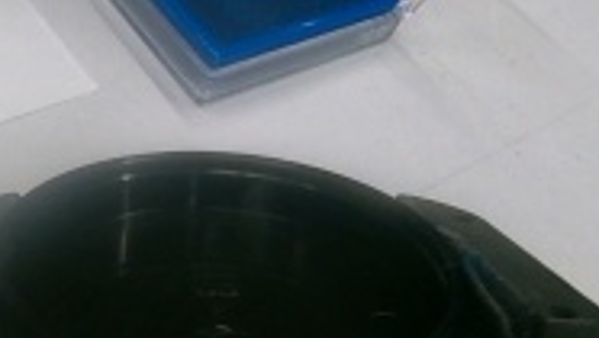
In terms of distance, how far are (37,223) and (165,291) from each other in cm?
1.8

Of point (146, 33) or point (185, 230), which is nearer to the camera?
point (185, 230)

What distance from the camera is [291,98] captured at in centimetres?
22.7

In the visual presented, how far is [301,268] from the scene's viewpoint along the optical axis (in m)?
0.089

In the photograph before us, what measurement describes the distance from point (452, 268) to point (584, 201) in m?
0.179

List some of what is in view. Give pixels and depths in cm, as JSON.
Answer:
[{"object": "round black cap", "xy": [220, 304], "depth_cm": 8.6}]

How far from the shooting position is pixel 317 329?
86 millimetres

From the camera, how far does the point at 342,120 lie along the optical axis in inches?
8.99

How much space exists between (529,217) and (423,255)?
0.157 m

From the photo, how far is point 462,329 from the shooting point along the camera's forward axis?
81mm

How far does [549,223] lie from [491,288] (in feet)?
0.531

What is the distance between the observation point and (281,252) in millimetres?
90

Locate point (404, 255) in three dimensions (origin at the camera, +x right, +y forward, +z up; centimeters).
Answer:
(1.2, 8.6, -1.0)

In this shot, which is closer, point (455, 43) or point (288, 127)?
point (288, 127)

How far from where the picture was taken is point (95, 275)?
3.21 inches

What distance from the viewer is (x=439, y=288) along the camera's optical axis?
8.2cm

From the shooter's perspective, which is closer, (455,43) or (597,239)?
(597,239)

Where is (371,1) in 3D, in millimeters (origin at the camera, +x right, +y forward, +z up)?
(22, 246, 55)
